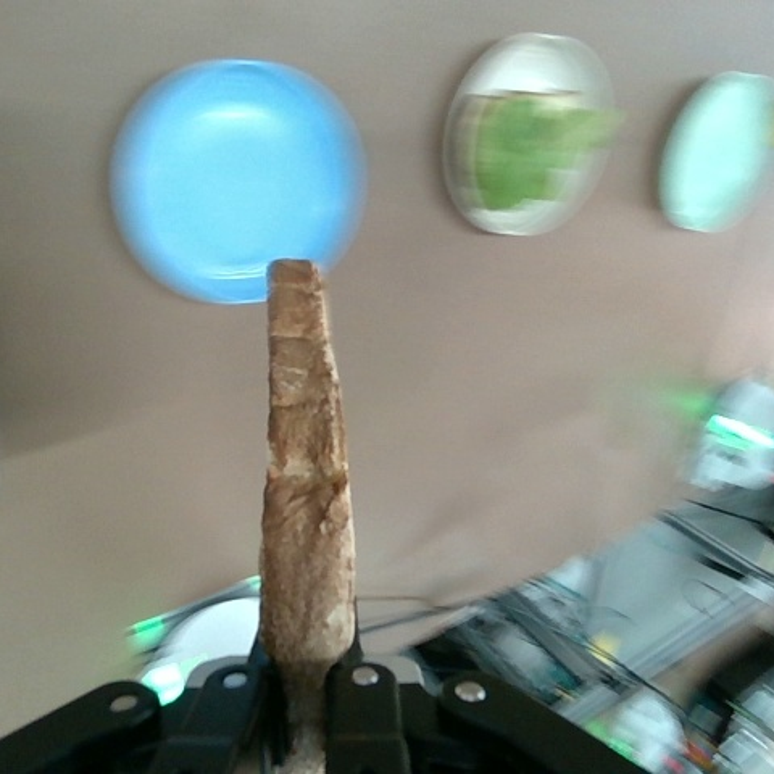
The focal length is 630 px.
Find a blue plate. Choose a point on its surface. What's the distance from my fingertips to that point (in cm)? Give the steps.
Where the fingertips would meet: at (314, 630), depth ≈ 16.4 cm
Blue plate: at (239, 170), depth ≈ 53.0 cm
Forward = object depth - fingertip depth = 53.0 - 16.4 = 36.6 cm
Right of the fingertips ≈ -8.7 cm
Down from the fingertips ≈ -25.3 cm
Total distance = √(forward² + right² + down²) = √(36.6² + (-8.7)² + (-25.3)²) = 45.3 cm
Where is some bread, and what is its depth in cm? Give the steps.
Pixel: (307, 629)
Edge pixels: (263, 516), (350, 516)
Apparent size = 350 - 263 = 87 px
Physical size ≈ 1.7 cm
Distance from the camera = focal length × physical size / apparent size = 630 × 1.7 / 87 = 12.3 cm
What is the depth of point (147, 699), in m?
0.11
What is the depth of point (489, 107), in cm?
61.7
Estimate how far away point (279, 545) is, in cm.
12.1
